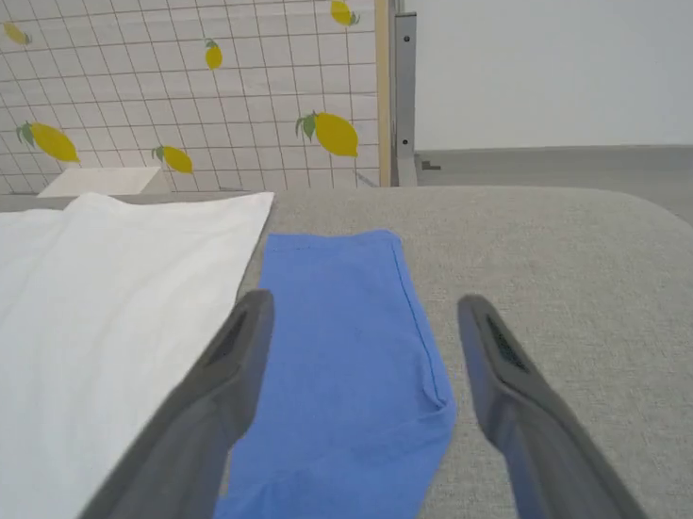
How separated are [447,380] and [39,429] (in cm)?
22.4

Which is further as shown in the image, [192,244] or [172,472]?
[192,244]

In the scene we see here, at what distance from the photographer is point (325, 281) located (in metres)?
0.329

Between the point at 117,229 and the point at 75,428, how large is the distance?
0.197 metres

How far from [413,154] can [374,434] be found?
893mm

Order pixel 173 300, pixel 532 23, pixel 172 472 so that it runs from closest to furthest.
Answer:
1. pixel 172 472
2. pixel 173 300
3. pixel 532 23

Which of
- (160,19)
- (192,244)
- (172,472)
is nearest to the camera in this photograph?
(172,472)

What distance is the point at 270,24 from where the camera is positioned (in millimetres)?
796

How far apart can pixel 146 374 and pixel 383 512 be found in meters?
0.156

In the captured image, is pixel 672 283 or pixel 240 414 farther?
pixel 672 283

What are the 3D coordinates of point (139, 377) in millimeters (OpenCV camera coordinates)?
(-121, 69, 272)

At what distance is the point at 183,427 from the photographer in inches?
2.90

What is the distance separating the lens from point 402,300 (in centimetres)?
31.0

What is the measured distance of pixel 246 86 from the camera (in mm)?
868

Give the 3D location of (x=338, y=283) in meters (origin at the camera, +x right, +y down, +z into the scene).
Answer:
(-0.005, 0.017, 0.325)

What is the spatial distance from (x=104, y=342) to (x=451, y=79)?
903mm

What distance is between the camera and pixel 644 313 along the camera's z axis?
30.3 centimetres

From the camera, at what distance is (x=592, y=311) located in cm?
30.4

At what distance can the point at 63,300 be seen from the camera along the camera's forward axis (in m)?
0.327

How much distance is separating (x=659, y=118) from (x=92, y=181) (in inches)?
47.71

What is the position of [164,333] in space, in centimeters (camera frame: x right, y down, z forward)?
(-11.5, 4.8, 29.7)

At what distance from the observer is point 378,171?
3.128 ft

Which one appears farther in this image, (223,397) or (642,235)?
(642,235)
